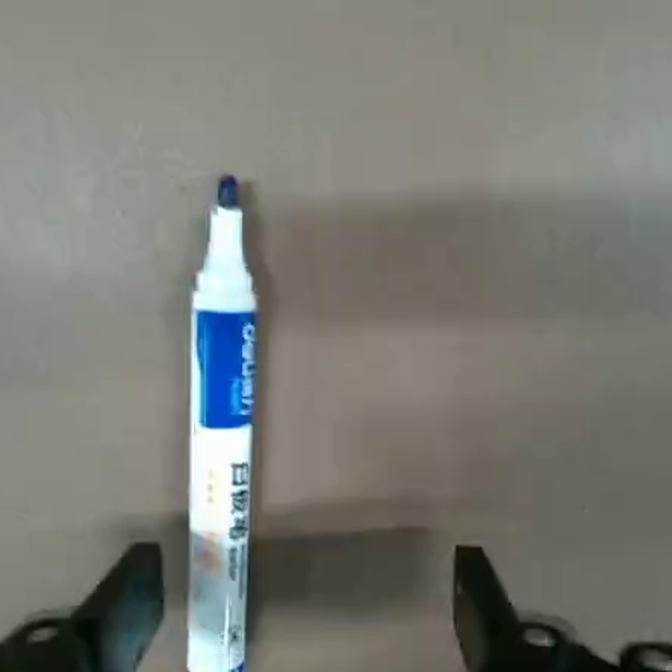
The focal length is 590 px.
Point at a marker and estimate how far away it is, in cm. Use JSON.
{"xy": [223, 456], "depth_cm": 14.4}
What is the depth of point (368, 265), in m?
0.147
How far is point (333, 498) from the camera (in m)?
0.160
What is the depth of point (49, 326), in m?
0.149
